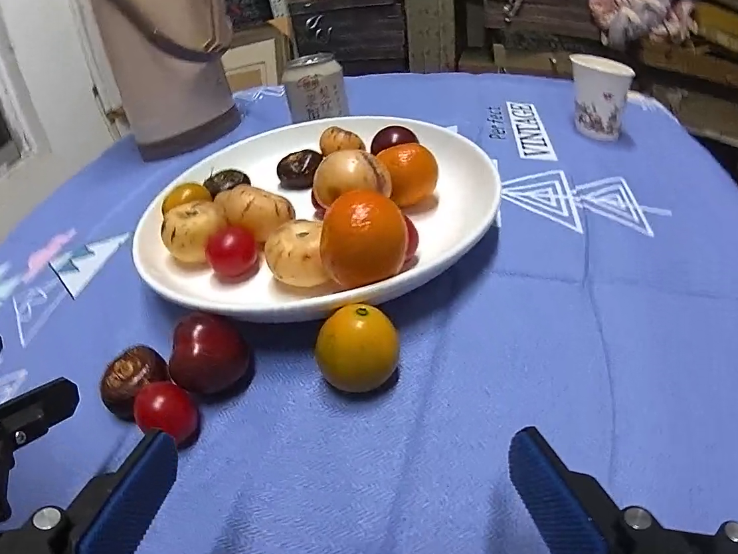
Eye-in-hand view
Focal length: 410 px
If the camera moved only as far as the paper cup is away, would it still fall short of the yellow-orange fruit at 357,348?
Answer:
No
Which side of the yellow-orange fruit at 357,348 would I tap, right or left as seen in the image, to move it closer to the brown chestnut-like fruit at 129,374?
Answer:
Right
Does `assert z(the paper cup) >= z(the dark red plum)` pass, with z the distance along the camera's optical axis?
Answer:
Yes
Counting items across the picture from one side, which side, right or left, should you count from for the small red tomato at 166,412 to be counted after the yellow-orange fruit at 357,348?
Answer:
Right
If this photo were printed on thin paper and viewed from the printed side, on which side would the dark red plum be: left or right?
Answer:
Left
